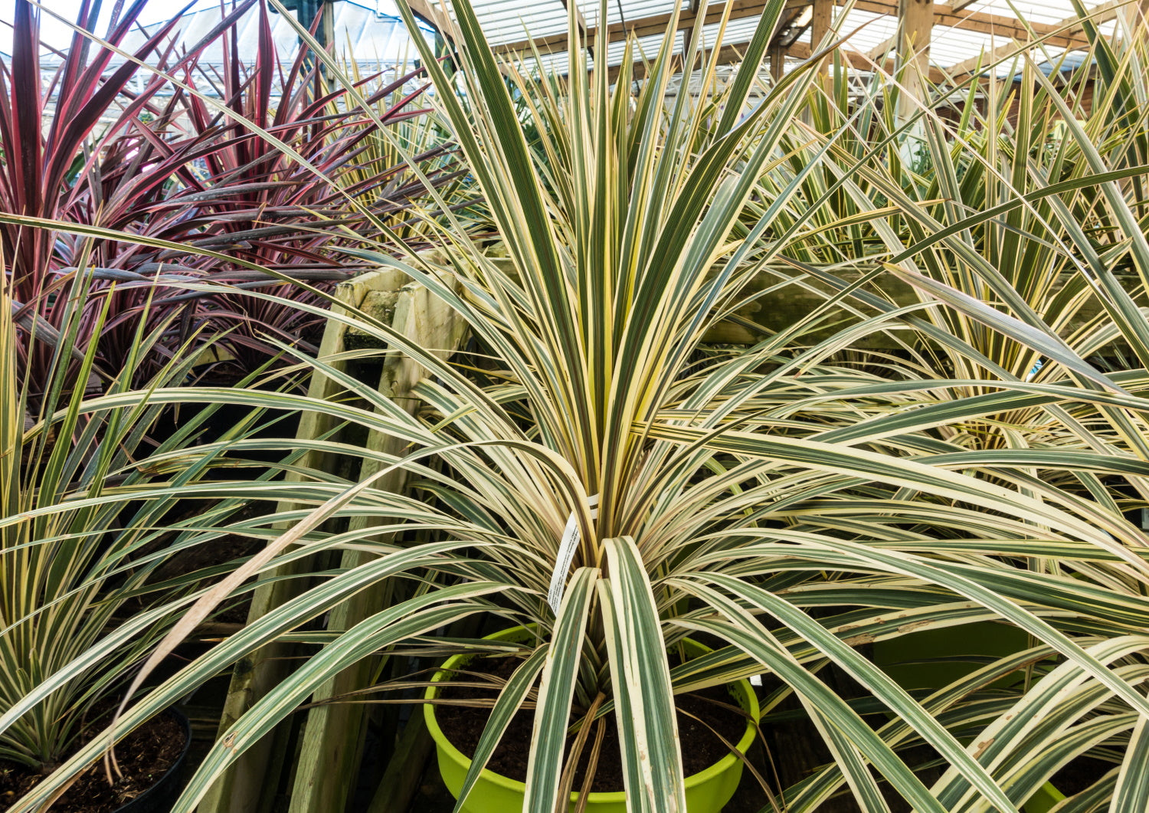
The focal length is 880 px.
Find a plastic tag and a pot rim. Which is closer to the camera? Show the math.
Plastic tag: at (567, 555), depth ≈ 67.6 cm
Pot rim: at (574, 796), depth ≈ 79.0 cm
Comparison: 67.6 < 79.0
Closer to the camera: plastic tag
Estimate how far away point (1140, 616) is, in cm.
72.0
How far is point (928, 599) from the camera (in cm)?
79.9
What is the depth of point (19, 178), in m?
0.97
